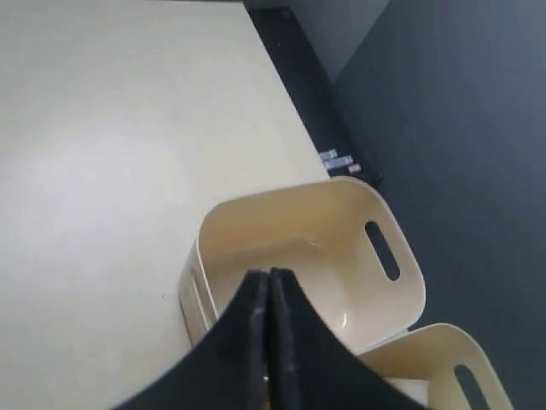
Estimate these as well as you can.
### From the viewpoint of this shot, is the bin seen at (316, 248) under 40 in away?
[A] No [B] Yes
B

### From the viewpoint of this shot, is the spot at pixel (269, 138) under 20 in away?
[A] Yes [B] No
B

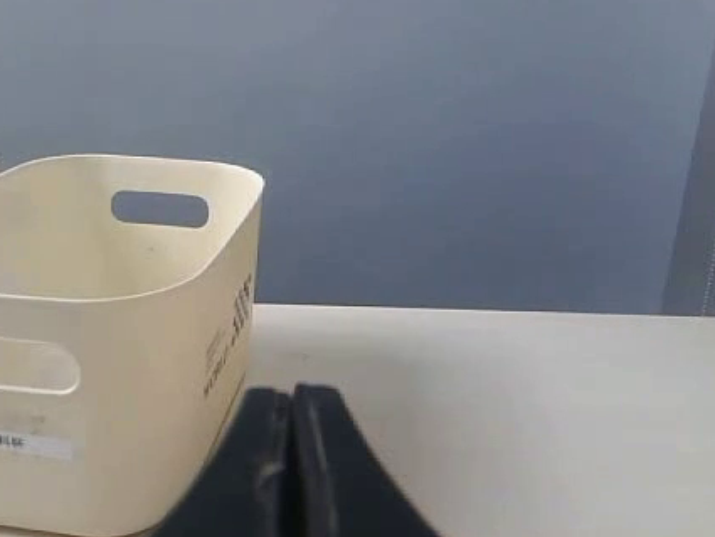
### From the viewpoint of this shot, is the spot at pixel (566, 81) under 20 in away?
[A] Yes [B] No
B

### From the viewpoint of this shot, is the spot at pixel (349, 189) under 70 in away?
[A] No [B] Yes
B

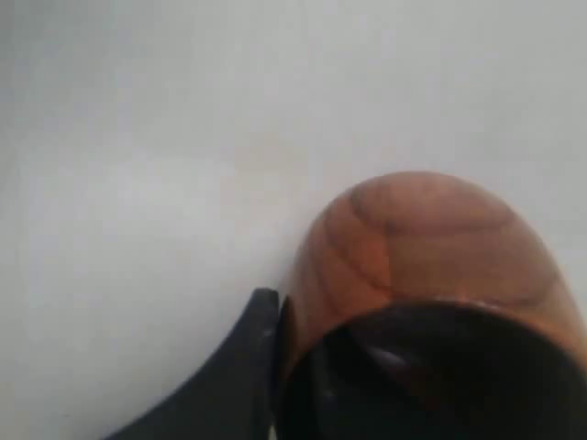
### From the viewpoint of this shot, is the spot at pixel (257, 154) under 4 in away?
[A] Yes [B] No
B

### From the viewpoint of this shot, is the spot at pixel (28, 225) under 10 in away?
[A] Yes [B] No
A

